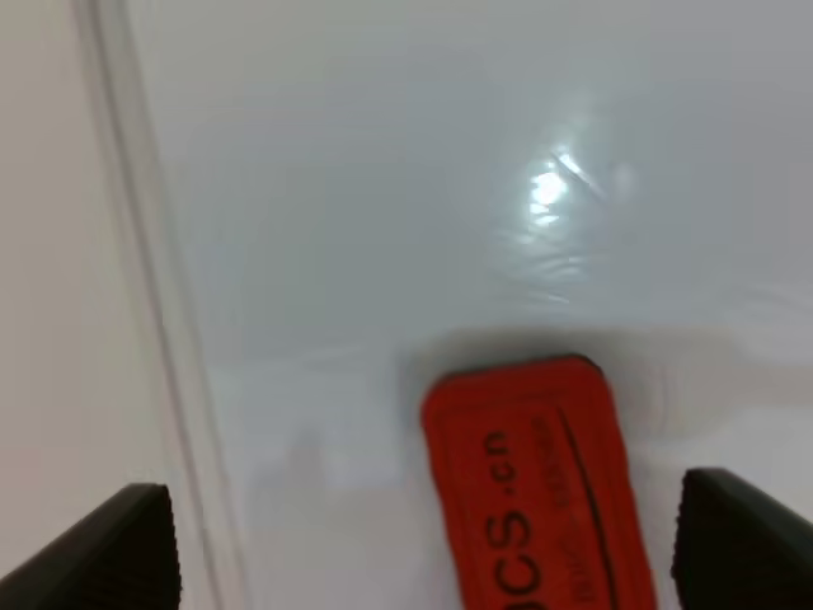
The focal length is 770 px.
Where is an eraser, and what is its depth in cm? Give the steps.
Pixel: (540, 483)
Edges: (443, 514), (628, 476)
Size in the image = √((628 - 443)² + (514 - 476)²) = 189 px
Real size ≈ 5.3 cm
Distance from the camera = focal length × real size / size in the image = 770 × 5.3 / 189 = 21.6 cm
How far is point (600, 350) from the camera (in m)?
0.23
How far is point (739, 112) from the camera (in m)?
0.21
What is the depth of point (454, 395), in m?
0.22
